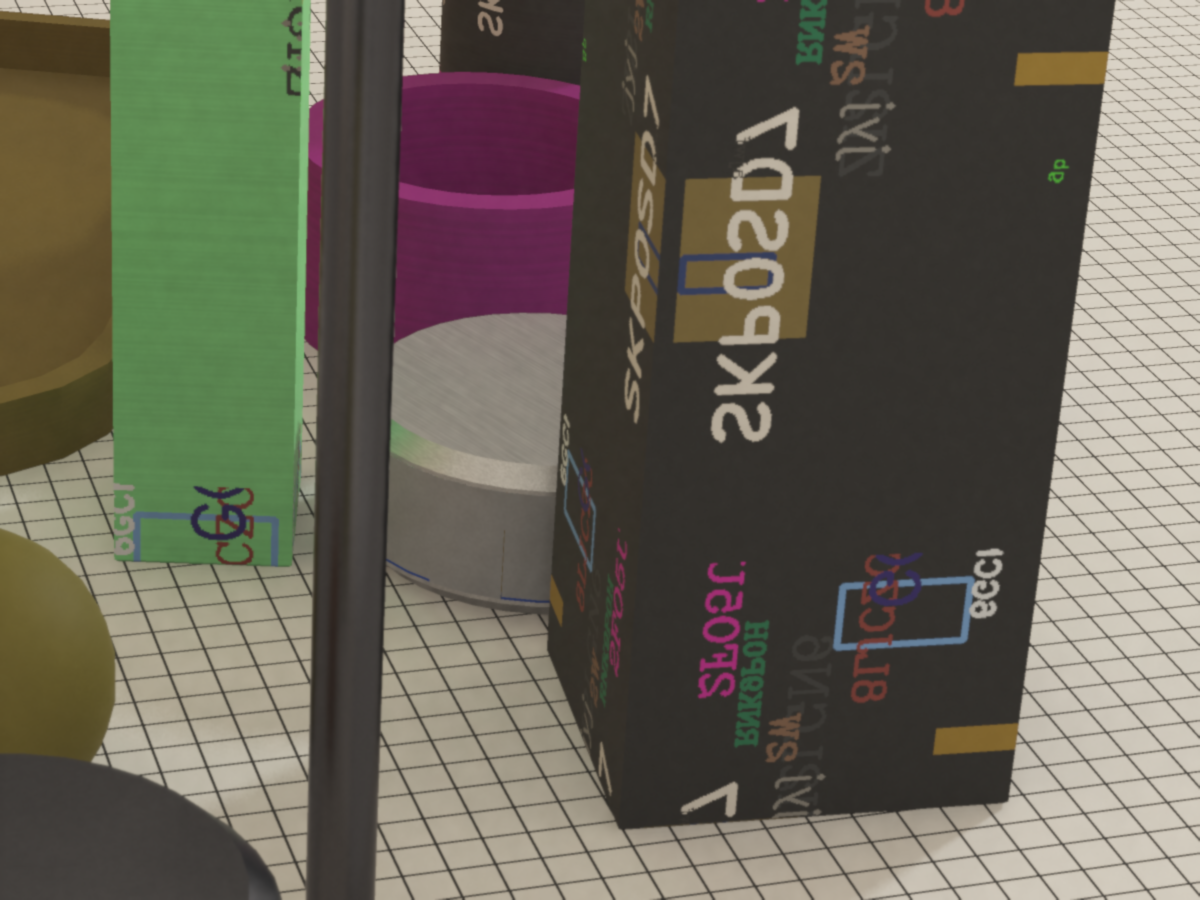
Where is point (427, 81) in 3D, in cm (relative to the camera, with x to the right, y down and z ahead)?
(-4.4, -9.4, 83.7)

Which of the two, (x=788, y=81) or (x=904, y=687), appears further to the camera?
(x=904, y=687)

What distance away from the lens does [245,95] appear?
0.653 metres

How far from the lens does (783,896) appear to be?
1.970ft

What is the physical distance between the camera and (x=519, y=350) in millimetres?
724

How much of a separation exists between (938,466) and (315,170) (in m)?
0.238

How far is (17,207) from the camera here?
863mm

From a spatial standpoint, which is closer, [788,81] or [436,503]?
[788,81]

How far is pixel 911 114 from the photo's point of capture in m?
0.562

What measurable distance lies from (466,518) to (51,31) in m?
0.331

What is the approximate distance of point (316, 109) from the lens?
2.673 ft

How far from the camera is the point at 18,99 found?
93.5cm

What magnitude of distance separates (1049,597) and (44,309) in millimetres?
262

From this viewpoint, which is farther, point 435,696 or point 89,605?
point 435,696

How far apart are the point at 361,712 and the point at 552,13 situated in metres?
0.345

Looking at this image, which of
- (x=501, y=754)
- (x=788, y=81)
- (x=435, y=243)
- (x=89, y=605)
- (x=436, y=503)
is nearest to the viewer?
(x=788, y=81)

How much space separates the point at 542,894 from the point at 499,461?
0.366ft

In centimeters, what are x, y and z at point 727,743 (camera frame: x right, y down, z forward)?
(2.4, 5.5, 61.3)

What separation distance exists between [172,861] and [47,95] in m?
0.600

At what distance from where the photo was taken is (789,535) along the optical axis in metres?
0.595

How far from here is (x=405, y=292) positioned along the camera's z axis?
77.5 cm

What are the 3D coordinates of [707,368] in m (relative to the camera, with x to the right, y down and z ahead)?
(0.019, -0.014, 0.576)

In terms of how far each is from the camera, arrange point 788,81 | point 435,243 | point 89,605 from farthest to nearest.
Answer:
point 435,243 → point 89,605 → point 788,81
